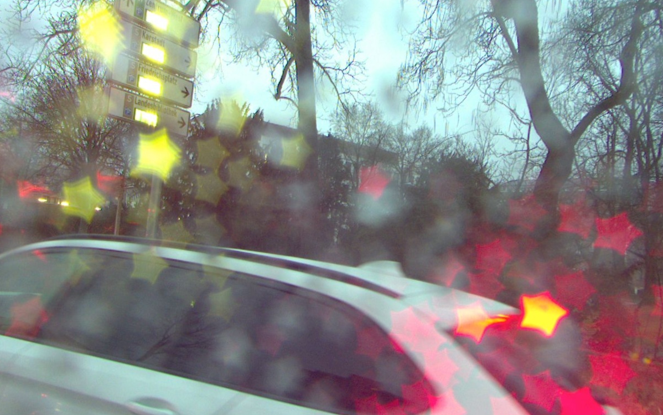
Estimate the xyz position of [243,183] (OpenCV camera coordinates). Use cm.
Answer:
(-549, -142, 3381)

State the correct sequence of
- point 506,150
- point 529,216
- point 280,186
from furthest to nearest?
point 280,186, point 506,150, point 529,216

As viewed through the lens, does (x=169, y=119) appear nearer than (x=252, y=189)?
Yes

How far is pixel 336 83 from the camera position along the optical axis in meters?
1.98

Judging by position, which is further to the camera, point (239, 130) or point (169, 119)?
point (239, 130)

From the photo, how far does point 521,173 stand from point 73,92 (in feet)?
27.1

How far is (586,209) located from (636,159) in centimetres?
731

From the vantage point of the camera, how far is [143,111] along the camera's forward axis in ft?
31.9

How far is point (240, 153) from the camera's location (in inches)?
1354

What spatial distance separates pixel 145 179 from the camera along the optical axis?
32164 mm

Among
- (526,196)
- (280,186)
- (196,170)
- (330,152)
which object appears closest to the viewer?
(526,196)

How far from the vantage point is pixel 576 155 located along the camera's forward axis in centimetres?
1229

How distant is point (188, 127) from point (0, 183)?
7.34 m

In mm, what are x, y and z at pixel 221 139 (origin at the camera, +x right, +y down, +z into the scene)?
(-6204, -3651, 30549)

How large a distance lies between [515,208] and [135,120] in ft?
21.2

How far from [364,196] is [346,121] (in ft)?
130

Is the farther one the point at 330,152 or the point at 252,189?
the point at 330,152

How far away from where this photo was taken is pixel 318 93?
1924 millimetres

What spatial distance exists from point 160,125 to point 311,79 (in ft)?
29.0

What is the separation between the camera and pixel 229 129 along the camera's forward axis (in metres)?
31.6

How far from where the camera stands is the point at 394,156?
44785mm

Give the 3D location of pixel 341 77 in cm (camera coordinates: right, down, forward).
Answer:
(3, -44, 200)

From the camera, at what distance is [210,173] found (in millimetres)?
32685
